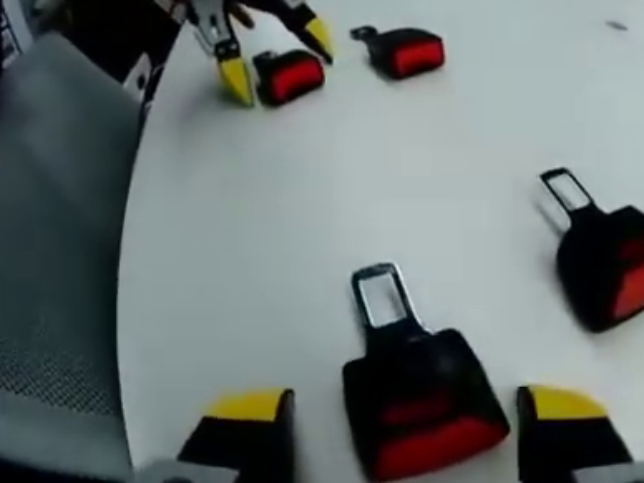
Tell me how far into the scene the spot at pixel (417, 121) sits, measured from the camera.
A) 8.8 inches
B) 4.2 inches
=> A
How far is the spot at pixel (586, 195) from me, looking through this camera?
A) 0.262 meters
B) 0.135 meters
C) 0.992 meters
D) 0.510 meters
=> B
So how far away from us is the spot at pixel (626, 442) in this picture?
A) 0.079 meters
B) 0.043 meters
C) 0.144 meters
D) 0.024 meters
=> A
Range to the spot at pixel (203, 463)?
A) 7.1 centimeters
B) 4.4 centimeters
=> A
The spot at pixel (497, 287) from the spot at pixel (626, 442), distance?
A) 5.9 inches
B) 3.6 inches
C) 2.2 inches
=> B
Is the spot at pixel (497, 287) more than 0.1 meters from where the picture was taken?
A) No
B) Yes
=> B
